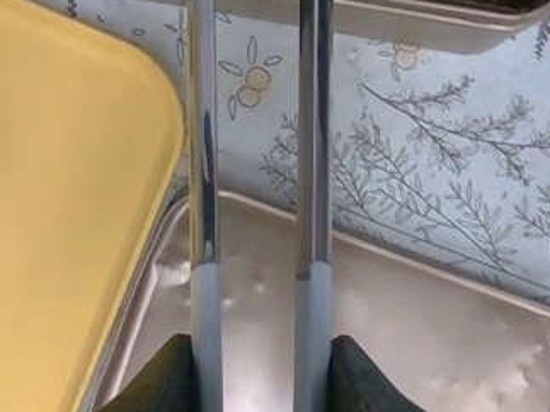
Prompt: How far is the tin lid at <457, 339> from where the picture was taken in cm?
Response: 29.8

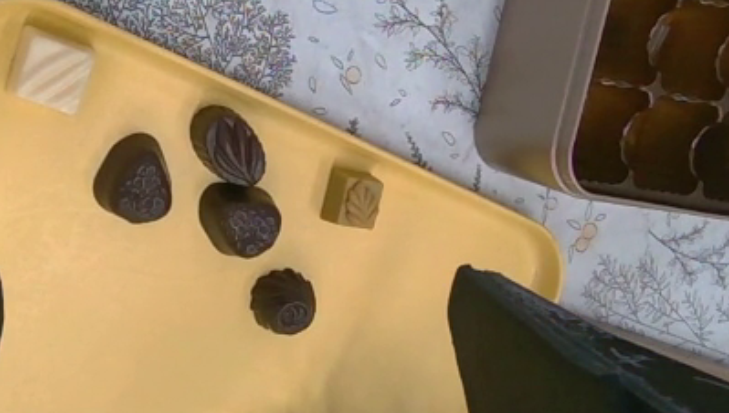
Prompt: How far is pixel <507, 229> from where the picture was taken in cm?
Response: 39.6

